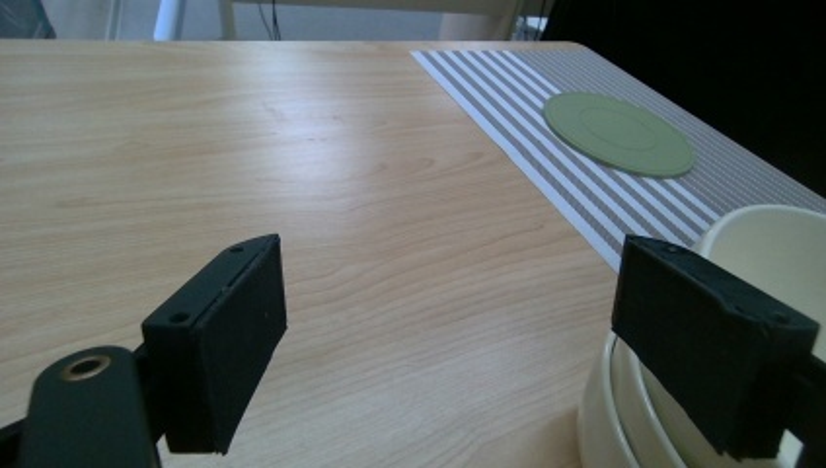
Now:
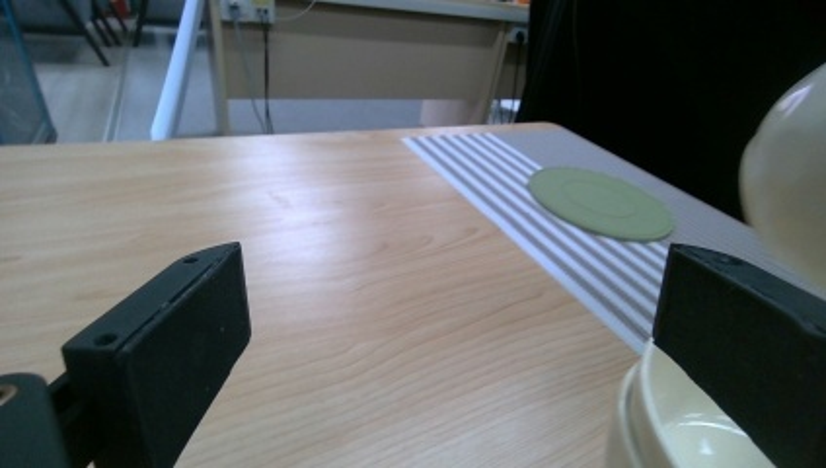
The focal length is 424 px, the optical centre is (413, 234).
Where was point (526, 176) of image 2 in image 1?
[543, 100]
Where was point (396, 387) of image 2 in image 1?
[382, 311]
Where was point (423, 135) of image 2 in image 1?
[435, 49]
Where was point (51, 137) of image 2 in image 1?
[50, 35]
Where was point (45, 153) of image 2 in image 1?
[24, 47]
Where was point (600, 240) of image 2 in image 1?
[613, 174]
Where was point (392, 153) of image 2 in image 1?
[400, 67]
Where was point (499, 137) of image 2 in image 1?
[518, 56]
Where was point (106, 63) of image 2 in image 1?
out of view
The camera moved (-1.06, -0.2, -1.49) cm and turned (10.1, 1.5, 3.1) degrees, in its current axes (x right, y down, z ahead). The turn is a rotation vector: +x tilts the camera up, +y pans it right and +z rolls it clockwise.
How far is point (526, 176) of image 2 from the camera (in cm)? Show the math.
Match in image 1: (543, 100)
Lens distortion: small
Without the rotation = (543, 100) rotated by (-10.1, -1.5, -3.1) degrees = (521, 173)
Disparity in x = 521 - 526 = -5 px, too small to triangulate
Depth: about 51.4 cm
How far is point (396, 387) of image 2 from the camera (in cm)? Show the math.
Match in image 1: (382, 311)
Lens distortion: small
Without the rotation = (382, 311) rotated by (-10.1, -1.5, -3.1) degrees = (375, 394)
Disparity in x = 375 - 396 = -21 px
Pixels from centre = 375 - 413 = -38 px
Depth = (focal length * move right - pixels from centre * move ahead) / disparity = (424 * (-1.06) - (-38) * (-1.49)) / (-21) = (-449.44 - 56.62) / (-21) = -506.06 / (-21) = 24.1 cm
